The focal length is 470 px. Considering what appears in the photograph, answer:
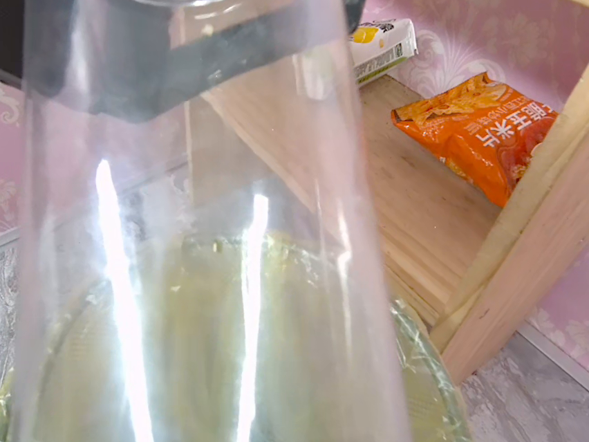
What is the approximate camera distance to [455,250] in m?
0.40

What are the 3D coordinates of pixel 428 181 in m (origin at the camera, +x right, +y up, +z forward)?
(0.117, 0.033, 0.452)

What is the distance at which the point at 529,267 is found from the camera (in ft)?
1.17

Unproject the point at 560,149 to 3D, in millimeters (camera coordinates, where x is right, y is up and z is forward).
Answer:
(119, 30, 239)

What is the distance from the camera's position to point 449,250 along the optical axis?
397 mm

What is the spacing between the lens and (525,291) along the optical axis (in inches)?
16.31

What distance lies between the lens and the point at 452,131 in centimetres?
43.7

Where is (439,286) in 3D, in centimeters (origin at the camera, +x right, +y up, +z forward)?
(10.4, -4.6, 37.1)

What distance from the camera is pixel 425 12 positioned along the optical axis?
59.2cm

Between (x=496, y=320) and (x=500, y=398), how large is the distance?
0.18m

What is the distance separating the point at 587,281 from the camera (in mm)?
576

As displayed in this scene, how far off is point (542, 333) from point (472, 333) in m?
0.29

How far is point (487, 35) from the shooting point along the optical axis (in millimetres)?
549

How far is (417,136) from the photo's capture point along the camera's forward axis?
457 mm
